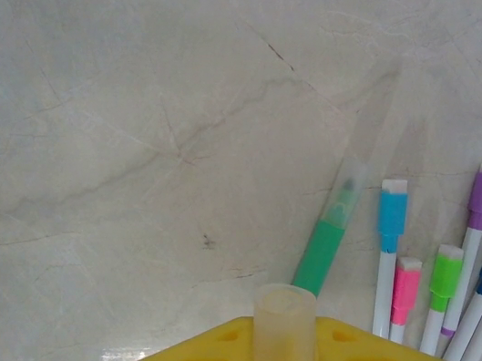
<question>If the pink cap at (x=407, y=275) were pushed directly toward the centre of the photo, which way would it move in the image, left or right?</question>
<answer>left</answer>
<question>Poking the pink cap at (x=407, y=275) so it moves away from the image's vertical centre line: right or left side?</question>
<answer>left</answer>
